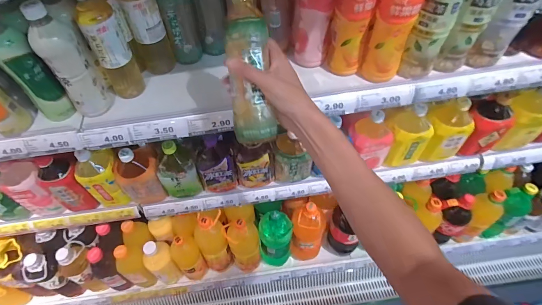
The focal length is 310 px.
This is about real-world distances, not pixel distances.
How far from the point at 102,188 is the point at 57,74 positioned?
0.336m

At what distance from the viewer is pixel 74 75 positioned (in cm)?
49.3

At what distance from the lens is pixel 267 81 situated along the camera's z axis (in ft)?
1.362

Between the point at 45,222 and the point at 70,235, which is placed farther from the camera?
the point at 70,235

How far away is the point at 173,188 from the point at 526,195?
39.54 inches

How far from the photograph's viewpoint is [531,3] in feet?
1.621

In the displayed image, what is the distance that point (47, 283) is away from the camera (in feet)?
2.956

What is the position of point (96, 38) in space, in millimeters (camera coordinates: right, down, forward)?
(-290, -189, 478)

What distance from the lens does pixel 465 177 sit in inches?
39.13

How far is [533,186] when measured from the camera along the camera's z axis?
92.2 cm

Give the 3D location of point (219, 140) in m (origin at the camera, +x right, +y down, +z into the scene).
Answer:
(-0.123, -0.028, 0.707)

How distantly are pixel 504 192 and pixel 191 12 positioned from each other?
96.0 centimetres

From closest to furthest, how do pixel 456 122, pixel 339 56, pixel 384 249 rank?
1. pixel 384 249
2. pixel 339 56
3. pixel 456 122

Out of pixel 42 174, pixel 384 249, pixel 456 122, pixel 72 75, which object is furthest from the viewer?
pixel 456 122

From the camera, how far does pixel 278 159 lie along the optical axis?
74.5 cm

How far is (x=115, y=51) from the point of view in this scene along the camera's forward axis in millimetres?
510

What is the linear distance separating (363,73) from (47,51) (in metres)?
0.546

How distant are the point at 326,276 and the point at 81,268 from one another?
809 mm

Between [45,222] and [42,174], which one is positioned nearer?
[42,174]

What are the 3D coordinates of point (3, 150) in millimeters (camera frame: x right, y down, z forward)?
(-510, -4, 543)

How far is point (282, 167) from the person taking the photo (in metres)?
0.762

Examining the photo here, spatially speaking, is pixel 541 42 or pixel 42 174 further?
pixel 42 174

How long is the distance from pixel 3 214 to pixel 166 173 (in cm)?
45.0
